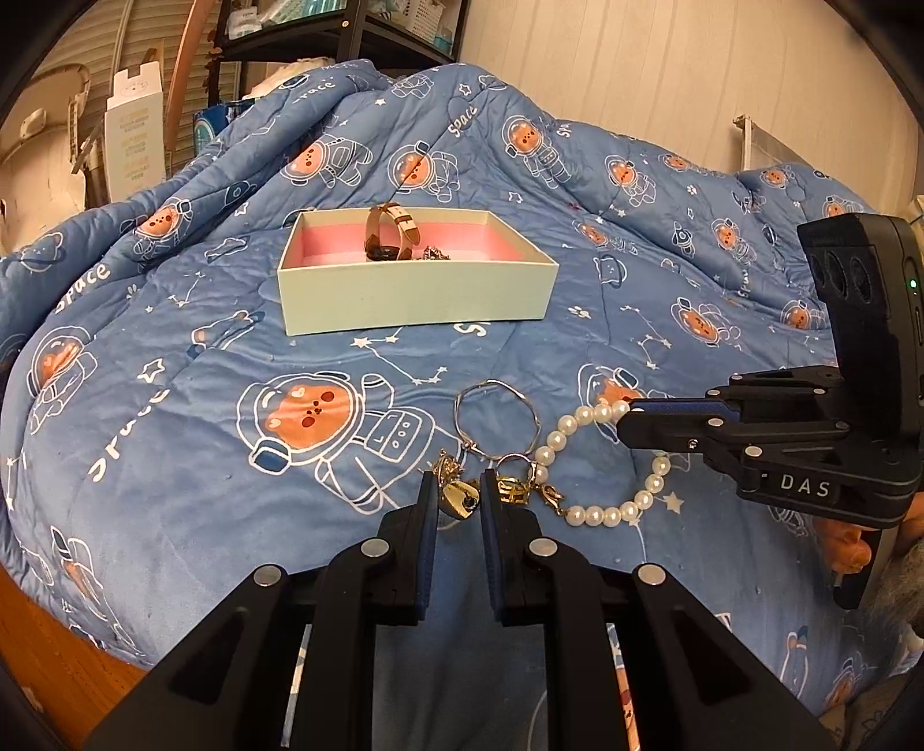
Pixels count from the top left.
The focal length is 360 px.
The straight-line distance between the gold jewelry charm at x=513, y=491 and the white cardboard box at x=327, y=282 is 163 mm.
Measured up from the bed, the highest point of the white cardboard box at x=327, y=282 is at 49 mm.
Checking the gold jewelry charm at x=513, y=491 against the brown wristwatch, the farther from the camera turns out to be the brown wristwatch.
